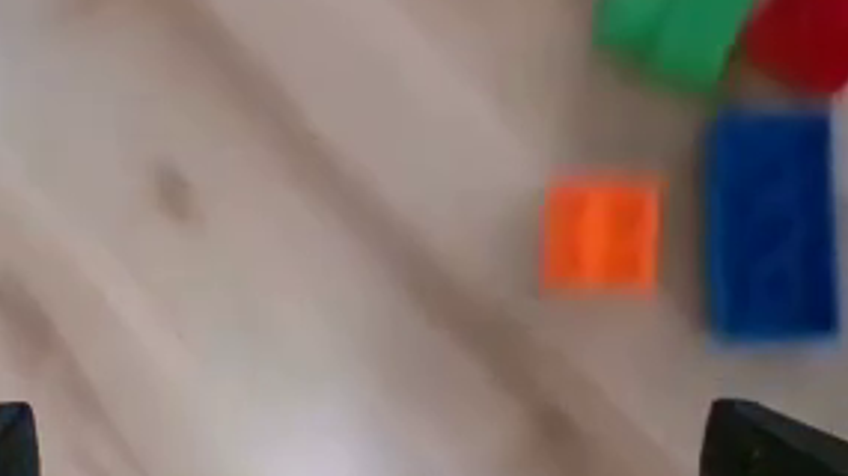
**If you read the photo like a line of Hebrew text, does the blue block located at (772, 147) come after or before the middle?**
before

**If the blue block located at (772, 147) and the orange block located at (599, 209) were swept rightward together in the camera's view, which of the blue block located at (772, 147) or the orange block located at (599, 209) would be at the back, liable to be bumped from behind?**
the orange block

